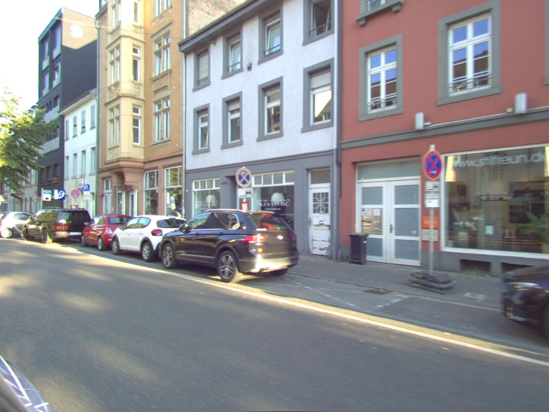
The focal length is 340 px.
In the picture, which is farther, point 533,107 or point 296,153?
point 296,153

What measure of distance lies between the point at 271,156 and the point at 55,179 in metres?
29.2

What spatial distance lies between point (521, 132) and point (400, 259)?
4.34m

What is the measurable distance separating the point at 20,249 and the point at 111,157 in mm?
7683

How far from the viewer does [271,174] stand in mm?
13307

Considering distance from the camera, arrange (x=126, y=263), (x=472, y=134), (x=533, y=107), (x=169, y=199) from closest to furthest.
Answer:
(x=533, y=107) < (x=472, y=134) < (x=126, y=263) < (x=169, y=199)

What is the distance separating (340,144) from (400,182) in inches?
88.3

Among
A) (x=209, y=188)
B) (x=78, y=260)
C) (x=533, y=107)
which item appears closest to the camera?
(x=533, y=107)

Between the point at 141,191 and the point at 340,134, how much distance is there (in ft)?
47.2

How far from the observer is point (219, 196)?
61.2 feet

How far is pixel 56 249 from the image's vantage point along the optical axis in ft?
49.1

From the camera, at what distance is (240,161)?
14537mm

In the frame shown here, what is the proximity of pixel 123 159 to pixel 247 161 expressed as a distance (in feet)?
31.2

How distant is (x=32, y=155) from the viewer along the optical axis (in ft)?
84.7

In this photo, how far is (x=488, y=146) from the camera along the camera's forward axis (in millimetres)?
8103

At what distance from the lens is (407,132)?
30.9 feet

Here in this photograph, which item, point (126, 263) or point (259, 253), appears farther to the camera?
point (126, 263)

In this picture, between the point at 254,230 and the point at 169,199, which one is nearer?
the point at 254,230

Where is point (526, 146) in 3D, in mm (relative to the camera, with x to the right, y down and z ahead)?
(5887, -1340, 7802)

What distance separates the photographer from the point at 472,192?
11003 millimetres

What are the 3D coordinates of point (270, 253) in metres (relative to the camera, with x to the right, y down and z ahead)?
(-0.09, 1.01, 7.58)

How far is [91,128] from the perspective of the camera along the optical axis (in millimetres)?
27082

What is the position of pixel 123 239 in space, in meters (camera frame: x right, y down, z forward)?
(-5.29, 1.13, 12.19)
